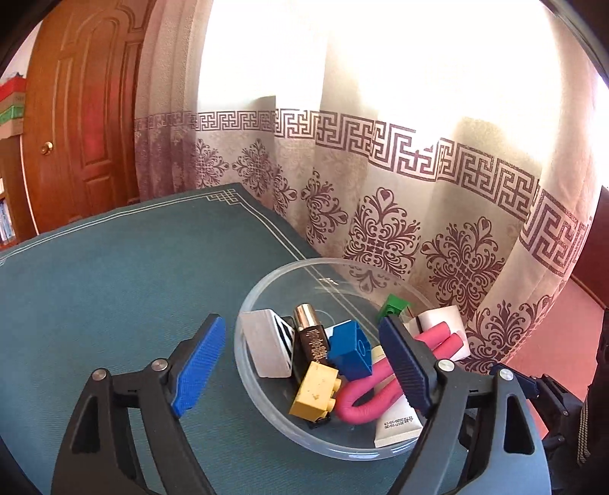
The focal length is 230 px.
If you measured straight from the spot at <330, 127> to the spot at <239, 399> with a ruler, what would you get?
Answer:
31.6 cm
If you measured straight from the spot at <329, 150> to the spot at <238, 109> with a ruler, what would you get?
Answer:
33.3 cm
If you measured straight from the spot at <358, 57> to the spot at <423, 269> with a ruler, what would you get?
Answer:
29.2 cm
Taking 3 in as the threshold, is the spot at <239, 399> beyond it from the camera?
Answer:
Yep
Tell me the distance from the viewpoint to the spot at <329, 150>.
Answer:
28.5 cm
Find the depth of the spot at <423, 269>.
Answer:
29.6 cm
